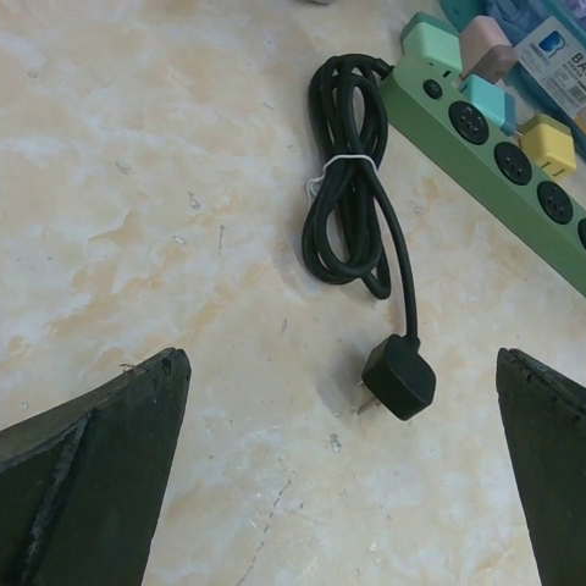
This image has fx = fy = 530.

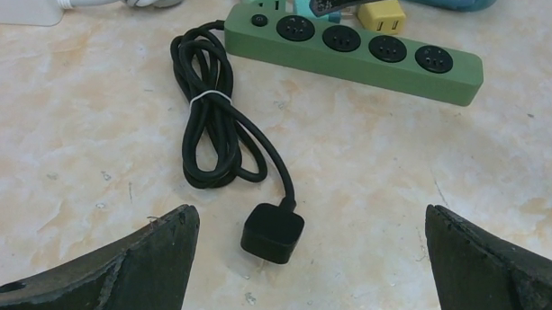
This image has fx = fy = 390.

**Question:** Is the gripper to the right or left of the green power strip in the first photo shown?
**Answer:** Left

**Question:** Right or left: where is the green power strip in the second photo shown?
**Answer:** Right

